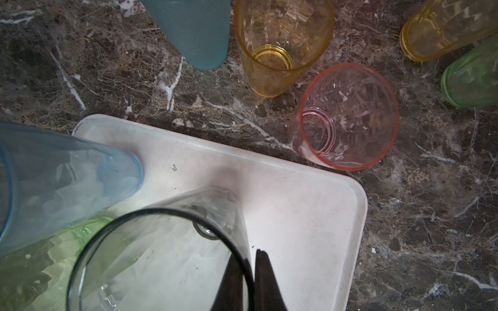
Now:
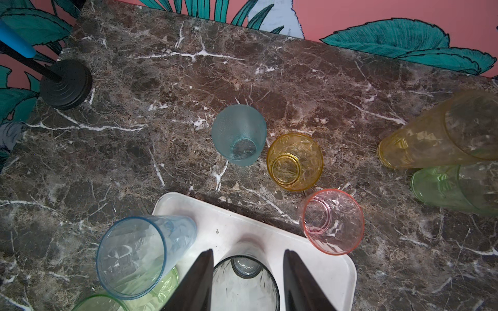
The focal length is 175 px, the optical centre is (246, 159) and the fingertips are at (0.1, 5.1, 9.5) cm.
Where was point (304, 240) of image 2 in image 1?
[298, 167]
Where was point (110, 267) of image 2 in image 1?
out of view
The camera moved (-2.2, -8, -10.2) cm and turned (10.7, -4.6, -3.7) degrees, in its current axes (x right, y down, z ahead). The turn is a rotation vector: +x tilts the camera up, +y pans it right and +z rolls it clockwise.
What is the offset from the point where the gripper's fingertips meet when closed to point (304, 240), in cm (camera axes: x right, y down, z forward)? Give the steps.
Match in image 1: (298, 167)
Lens distortion: small, but non-square pixels can throw off triangulation
Depth ~ 31.9 cm
Right of the camera ~ 10.5 cm
Down from the camera ~ 13.6 cm
Offset = (right, down, depth) - fingertips = (10.5, 13.6, 31.9) - (0.1, 5.1, 9.5) = (10.4, 8.5, 22.4) cm
Between the fingers? no
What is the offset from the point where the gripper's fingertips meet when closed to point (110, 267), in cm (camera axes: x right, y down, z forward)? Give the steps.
Match in image 1: out of view, so can't triangulate
Depth ~ 20.2 cm
Right of the camera ~ -15.8 cm
Down from the camera ~ 11.6 cm
Offset = (right, down, depth) - fingertips = (-15.8, 11.6, 20.2) - (0.1, 5.1, 9.5) = (-15.9, 6.5, 10.7) cm
Between the fingers? no
